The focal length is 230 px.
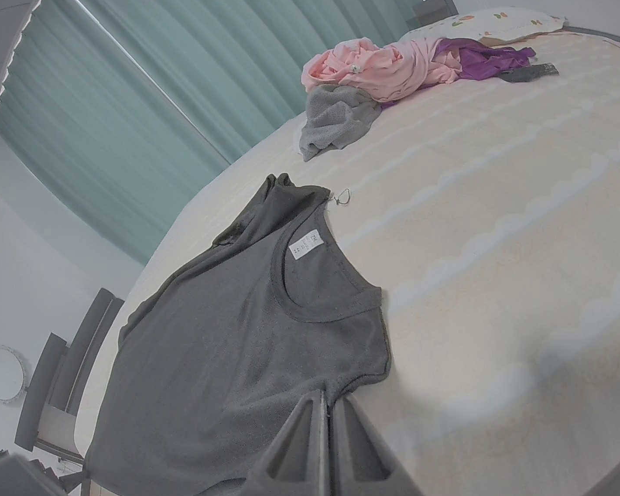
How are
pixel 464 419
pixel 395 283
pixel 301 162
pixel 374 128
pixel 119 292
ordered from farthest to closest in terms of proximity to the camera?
1. pixel 119 292
2. pixel 301 162
3. pixel 374 128
4. pixel 395 283
5. pixel 464 419

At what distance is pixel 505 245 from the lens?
110 millimetres

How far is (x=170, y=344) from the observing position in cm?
25.7

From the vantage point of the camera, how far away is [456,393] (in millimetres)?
80

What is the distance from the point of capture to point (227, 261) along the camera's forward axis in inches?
12.78

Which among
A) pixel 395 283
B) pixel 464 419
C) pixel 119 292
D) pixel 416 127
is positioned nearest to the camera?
pixel 464 419

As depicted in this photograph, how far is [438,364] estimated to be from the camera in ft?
0.310

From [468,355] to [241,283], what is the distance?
227mm

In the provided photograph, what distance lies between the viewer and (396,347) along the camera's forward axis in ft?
0.376

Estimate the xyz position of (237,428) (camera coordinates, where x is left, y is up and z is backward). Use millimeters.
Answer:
(50, -117, -118)

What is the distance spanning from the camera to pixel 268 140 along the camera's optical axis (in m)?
1.023

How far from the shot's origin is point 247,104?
1348 mm

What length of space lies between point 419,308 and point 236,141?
5.557 ft

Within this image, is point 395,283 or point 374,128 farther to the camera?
point 374,128

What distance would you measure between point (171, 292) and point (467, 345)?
0.463 metres

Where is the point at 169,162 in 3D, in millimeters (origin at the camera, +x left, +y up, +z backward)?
(1097, 688, -1579)

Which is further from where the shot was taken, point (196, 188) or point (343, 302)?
point (196, 188)

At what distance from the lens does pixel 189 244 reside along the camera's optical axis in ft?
1.890

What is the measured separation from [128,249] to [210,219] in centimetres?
233.2

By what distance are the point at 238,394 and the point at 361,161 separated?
0.292 metres

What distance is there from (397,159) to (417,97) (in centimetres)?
23.9

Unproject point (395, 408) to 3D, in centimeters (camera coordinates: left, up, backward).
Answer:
(-4.3, -8.0, -9.2)

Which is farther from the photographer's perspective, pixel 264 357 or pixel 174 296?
pixel 174 296
